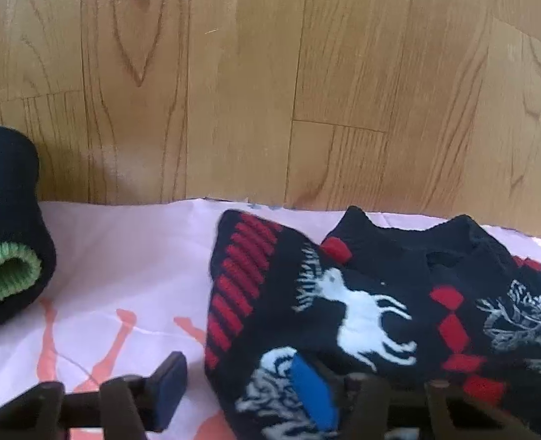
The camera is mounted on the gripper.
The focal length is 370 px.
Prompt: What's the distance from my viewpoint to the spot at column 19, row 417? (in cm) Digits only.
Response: 6.4

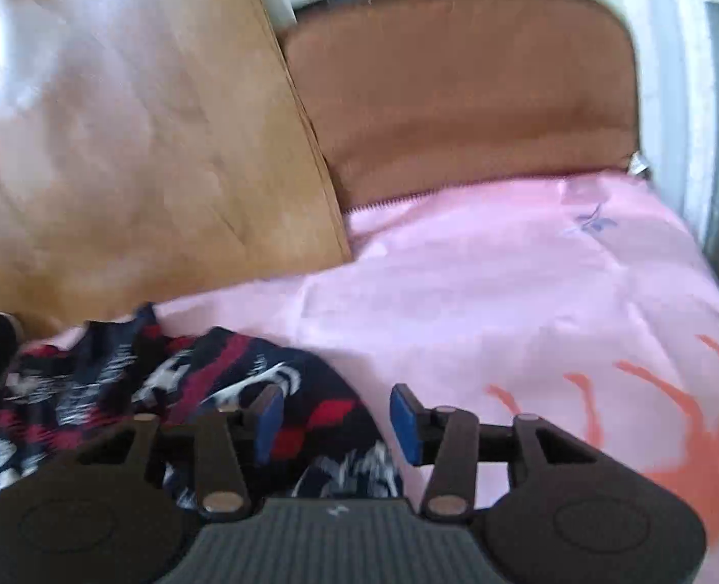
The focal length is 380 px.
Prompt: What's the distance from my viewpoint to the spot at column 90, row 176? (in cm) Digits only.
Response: 28.1

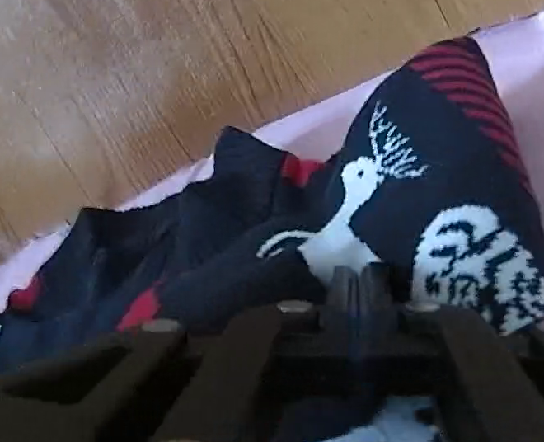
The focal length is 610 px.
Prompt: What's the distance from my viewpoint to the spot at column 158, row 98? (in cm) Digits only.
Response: 33.1

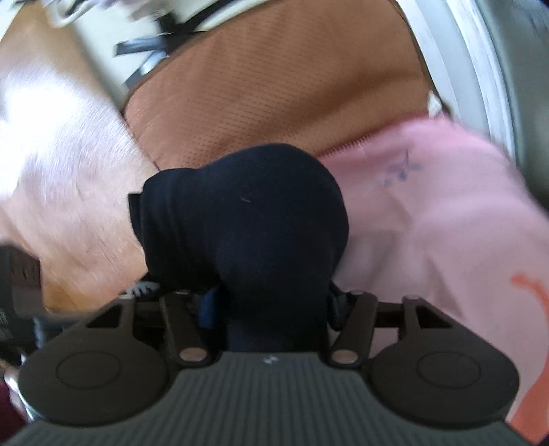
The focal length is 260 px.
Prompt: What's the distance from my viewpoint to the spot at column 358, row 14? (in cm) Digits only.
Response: 18.4

